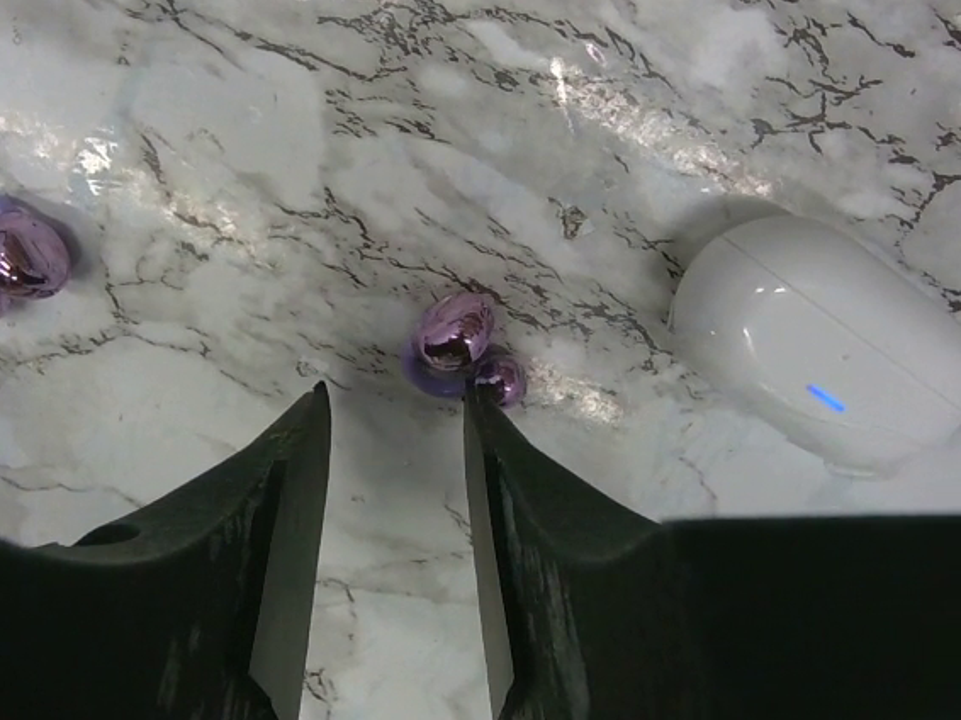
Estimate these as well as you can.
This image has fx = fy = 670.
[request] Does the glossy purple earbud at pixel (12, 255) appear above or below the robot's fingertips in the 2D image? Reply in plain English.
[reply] The glossy purple earbud at pixel (12, 255) appears above the robot's fingertips in the 2D image.
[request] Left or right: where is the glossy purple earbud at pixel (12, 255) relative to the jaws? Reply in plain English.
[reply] The glossy purple earbud at pixel (12, 255) is positioned to the gripper's left.
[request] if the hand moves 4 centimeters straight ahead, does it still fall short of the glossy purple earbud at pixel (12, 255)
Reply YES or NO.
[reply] NO
